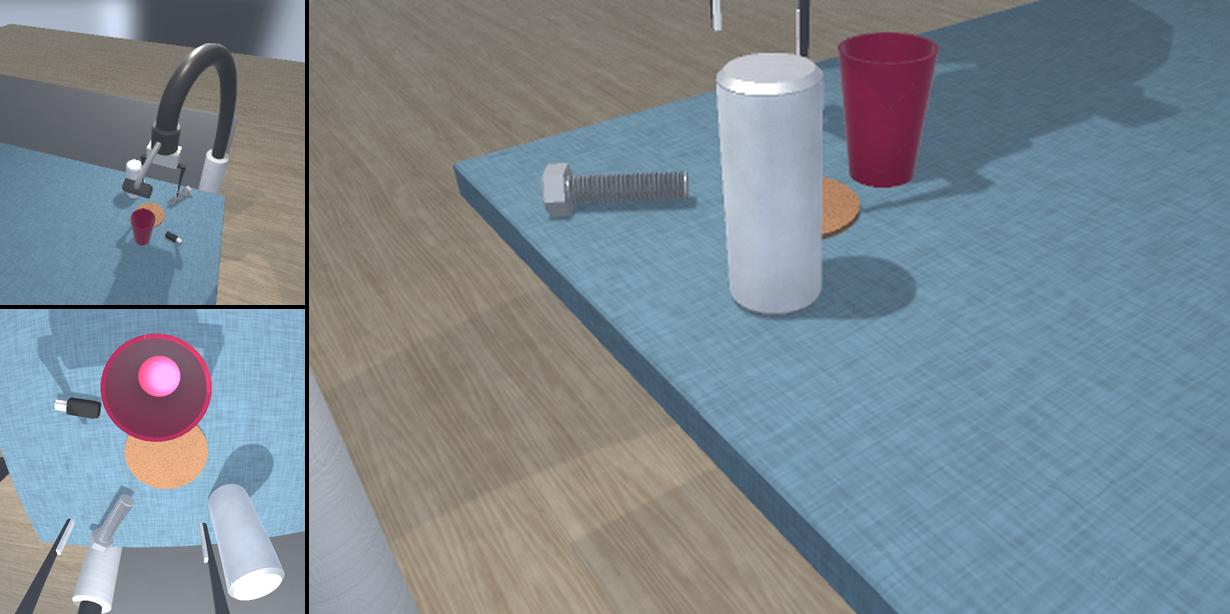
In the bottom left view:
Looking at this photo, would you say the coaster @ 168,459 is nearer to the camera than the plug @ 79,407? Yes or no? no
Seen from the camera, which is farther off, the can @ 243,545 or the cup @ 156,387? cup
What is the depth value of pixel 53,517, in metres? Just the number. 0.304
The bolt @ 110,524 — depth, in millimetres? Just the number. 269
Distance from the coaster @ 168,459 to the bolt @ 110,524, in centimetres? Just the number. 11.1
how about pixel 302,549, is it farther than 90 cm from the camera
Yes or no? no
